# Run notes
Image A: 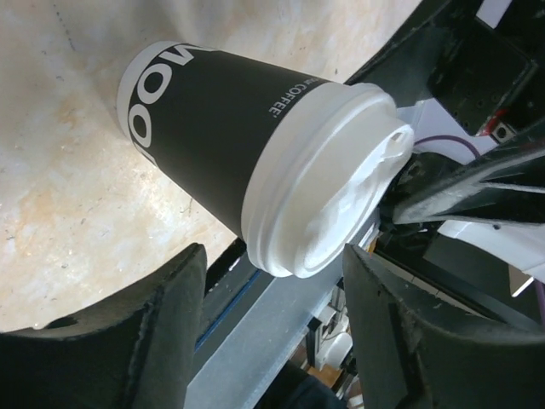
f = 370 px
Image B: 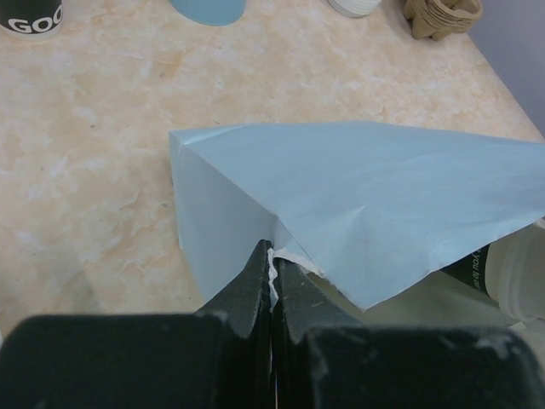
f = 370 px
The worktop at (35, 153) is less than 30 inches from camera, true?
yes

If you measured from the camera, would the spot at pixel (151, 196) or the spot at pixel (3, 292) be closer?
the spot at pixel (3, 292)

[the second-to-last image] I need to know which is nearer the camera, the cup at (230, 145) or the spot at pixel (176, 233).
the cup at (230, 145)

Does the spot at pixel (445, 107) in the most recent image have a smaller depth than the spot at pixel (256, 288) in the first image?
no

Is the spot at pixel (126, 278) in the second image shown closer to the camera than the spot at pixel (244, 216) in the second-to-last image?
no

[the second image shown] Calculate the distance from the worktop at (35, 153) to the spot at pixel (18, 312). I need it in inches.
5.7 inches

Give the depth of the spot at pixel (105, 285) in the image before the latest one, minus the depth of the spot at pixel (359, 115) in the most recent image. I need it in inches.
-10.2 inches

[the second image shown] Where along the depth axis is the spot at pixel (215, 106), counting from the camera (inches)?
16.8 inches

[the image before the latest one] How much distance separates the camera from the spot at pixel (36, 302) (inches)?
7.9 inches

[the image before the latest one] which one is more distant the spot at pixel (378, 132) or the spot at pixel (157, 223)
the spot at pixel (157, 223)

